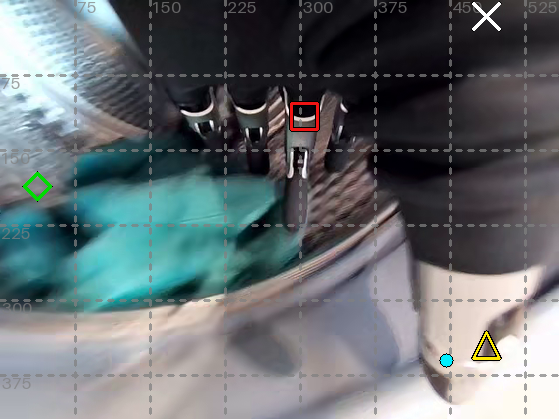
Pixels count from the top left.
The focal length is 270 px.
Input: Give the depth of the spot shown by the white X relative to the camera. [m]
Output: 0.038m
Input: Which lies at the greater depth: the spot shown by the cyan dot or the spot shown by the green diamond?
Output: the spot shown by the green diamond
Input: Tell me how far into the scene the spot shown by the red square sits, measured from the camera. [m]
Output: 0.110m
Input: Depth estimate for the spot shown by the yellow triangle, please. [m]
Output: 0.074m
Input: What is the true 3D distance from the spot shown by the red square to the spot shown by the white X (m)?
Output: 0.076m
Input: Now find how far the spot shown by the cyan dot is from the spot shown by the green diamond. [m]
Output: 0.165m
